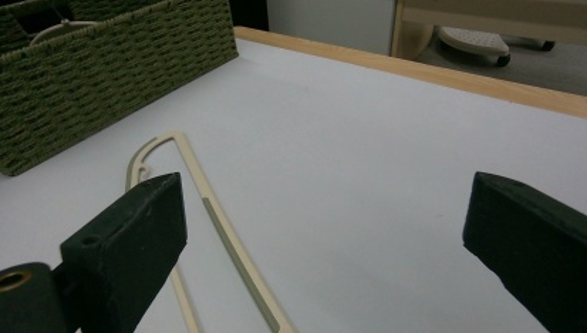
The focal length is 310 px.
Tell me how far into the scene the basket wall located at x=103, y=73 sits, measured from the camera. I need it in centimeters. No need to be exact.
It's about 39 centimeters away.
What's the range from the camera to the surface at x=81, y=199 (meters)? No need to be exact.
Estimated at 0.32 meters.
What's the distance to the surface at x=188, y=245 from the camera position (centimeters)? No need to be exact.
Its depth is about 27 centimeters.
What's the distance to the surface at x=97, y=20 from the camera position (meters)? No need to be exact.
Roughly 0.58 meters from the viewpoint.
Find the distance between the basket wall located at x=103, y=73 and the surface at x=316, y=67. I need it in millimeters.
299 millimeters
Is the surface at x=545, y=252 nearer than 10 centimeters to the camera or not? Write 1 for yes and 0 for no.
1
